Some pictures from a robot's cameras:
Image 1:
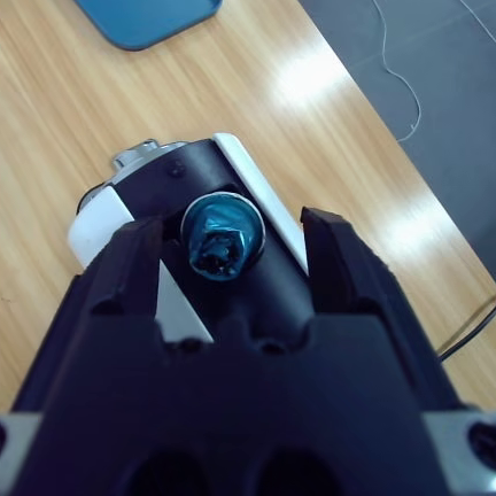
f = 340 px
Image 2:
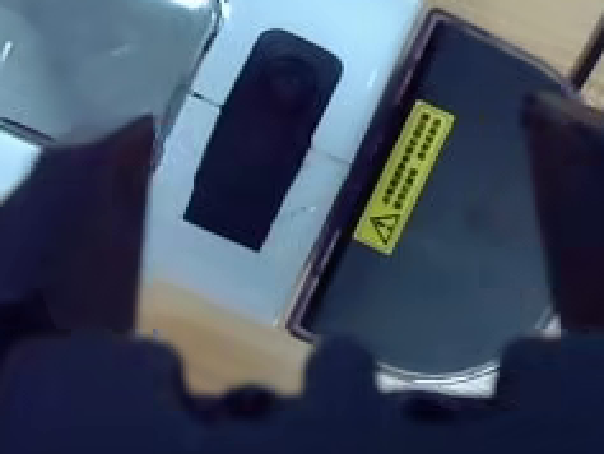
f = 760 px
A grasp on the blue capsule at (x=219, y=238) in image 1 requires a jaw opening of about 3 centimeters.
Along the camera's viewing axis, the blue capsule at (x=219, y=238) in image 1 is 13 centimeters out.
